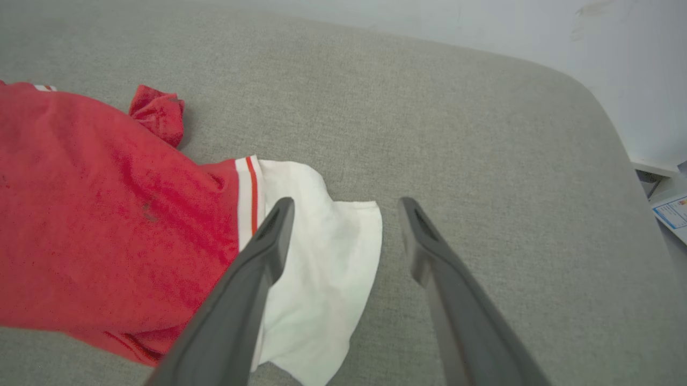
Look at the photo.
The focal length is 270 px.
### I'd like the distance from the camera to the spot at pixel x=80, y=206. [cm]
15.1

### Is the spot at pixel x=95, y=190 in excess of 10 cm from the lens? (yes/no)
Yes.

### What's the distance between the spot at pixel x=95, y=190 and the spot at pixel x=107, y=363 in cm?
10.5

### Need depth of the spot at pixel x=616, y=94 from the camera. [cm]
50.2

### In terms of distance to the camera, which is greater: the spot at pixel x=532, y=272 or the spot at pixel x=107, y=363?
spot at pixel x=532, y=272

